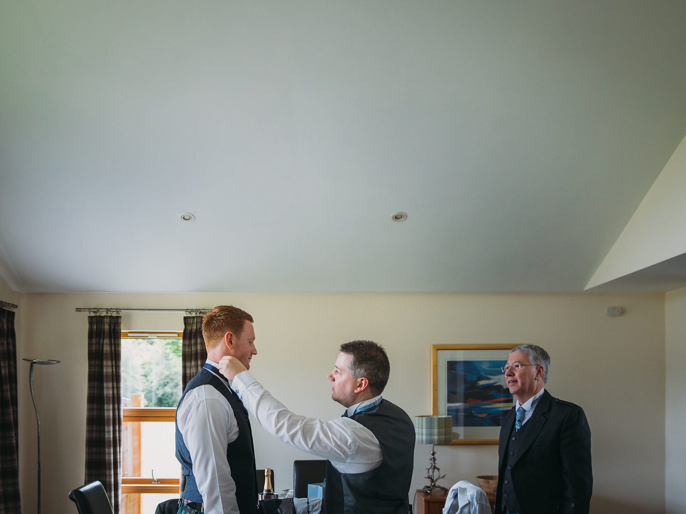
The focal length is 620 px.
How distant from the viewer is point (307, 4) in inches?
129

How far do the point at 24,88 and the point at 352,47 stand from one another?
1.95 meters

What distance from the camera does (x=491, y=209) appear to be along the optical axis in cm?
476

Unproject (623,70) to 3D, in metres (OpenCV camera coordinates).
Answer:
(1.68, -1.12, 3.68)

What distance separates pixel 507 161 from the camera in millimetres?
4308

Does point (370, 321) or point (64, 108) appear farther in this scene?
point (370, 321)

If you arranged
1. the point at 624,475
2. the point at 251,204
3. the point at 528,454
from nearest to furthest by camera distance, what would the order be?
the point at 528,454, the point at 251,204, the point at 624,475

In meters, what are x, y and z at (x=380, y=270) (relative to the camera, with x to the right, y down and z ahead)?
(0.34, 0.12, 5.54)

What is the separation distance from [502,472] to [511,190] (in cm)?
208

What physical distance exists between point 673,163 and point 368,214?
2193 millimetres

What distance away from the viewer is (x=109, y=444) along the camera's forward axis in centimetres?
563

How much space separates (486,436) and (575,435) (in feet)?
9.03

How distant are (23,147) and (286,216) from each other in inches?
73.7

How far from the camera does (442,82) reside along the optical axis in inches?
147

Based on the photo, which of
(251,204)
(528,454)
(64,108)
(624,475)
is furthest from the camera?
(624,475)

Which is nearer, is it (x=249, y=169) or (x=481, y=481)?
(x=249, y=169)

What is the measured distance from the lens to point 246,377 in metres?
2.27

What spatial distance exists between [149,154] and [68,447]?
3228 mm

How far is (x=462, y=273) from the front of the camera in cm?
560

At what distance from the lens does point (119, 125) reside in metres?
3.96

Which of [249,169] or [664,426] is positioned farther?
[664,426]

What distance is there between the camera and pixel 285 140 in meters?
4.13

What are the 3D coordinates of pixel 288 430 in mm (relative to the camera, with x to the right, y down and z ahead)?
(-186, 589, 2104)
